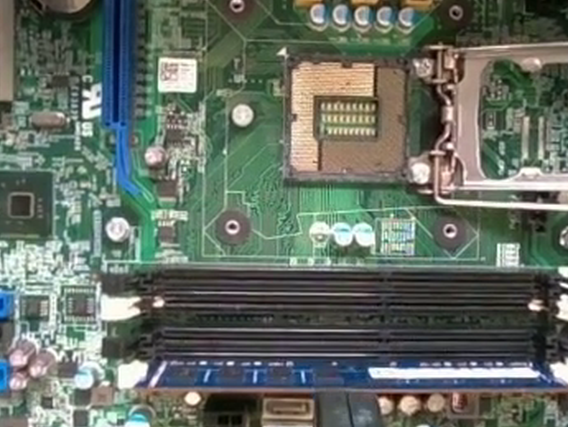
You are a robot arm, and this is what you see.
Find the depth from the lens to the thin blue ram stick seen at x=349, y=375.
8.3 inches
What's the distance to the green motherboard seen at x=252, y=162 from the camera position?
8.8 inches
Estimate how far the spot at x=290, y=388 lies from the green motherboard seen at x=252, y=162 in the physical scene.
3.0 inches
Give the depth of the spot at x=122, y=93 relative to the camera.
8.4 inches
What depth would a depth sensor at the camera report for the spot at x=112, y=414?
8.9 inches
